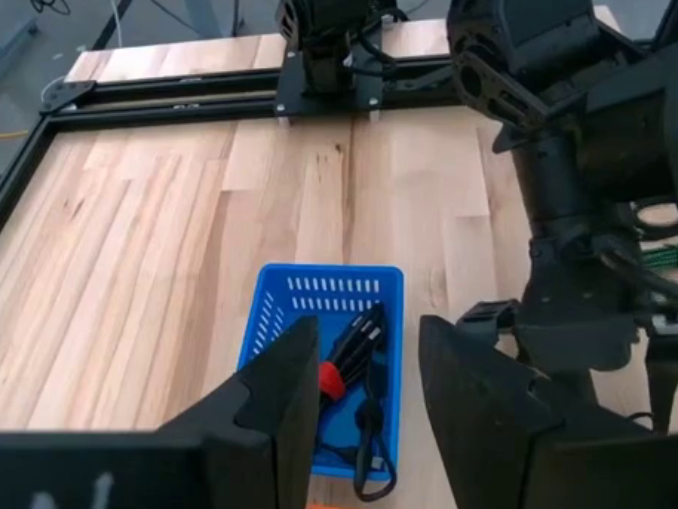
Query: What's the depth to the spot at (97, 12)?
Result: It's roughly 269.8 centimeters from the lens.
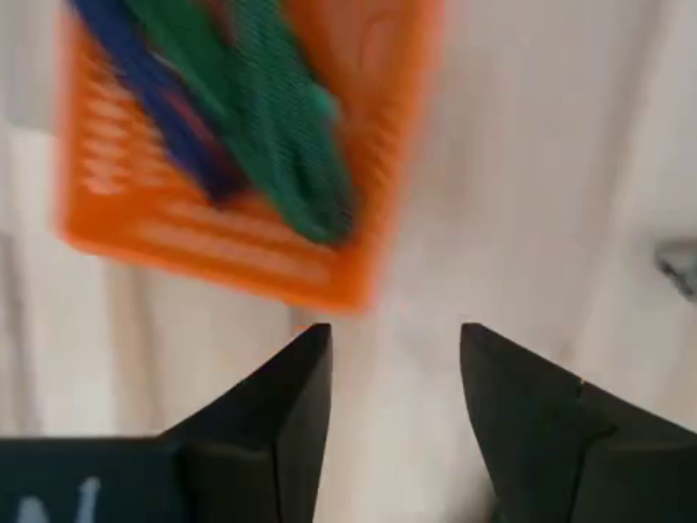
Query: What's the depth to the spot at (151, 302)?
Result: It's roughly 23.5 centimeters from the lens.
